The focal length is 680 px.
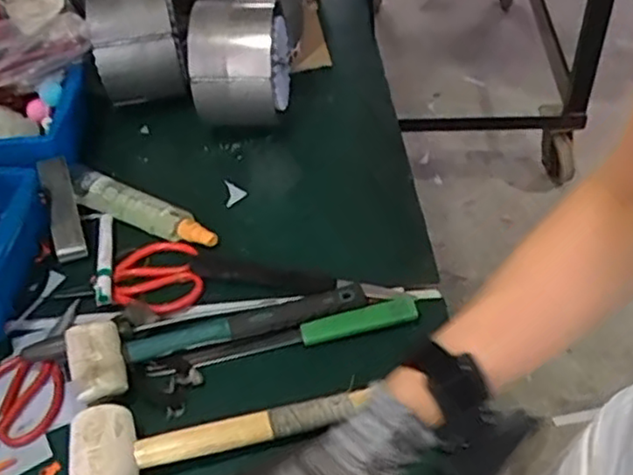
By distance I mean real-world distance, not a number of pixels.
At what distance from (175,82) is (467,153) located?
1.144 meters

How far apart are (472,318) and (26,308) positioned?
0.497 m

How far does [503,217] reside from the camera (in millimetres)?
1744

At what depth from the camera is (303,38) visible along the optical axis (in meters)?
1.044

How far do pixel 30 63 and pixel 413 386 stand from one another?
26.92 inches

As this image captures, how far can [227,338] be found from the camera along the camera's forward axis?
0.667 m

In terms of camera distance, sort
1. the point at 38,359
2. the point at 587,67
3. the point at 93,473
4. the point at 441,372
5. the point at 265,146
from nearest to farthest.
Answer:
the point at 441,372 → the point at 93,473 → the point at 38,359 → the point at 265,146 → the point at 587,67

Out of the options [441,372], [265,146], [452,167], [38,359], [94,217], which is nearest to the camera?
[441,372]

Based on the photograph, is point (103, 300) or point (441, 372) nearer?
point (441, 372)

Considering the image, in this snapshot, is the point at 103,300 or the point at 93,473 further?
the point at 103,300

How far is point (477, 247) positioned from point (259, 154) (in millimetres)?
952

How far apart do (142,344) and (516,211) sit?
1.306 m

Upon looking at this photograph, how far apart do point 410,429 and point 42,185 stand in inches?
22.42

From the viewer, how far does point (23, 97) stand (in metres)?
0.857

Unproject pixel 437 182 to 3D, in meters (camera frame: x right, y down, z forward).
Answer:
(0.337, -0.153, 1.898)

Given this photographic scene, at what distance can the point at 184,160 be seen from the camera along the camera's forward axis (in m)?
0.896

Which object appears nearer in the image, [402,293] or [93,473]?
[93,473]

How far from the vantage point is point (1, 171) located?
2.461ft

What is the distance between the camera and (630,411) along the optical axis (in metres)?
0.406

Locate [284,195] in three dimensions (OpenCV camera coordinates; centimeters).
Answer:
(-3.8, -5.0, 82.6)

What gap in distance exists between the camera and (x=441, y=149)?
74.82 inches

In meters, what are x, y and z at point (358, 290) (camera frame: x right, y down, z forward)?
(0.042, 0.054, 0.695)

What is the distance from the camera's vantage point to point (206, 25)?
2.712 ft
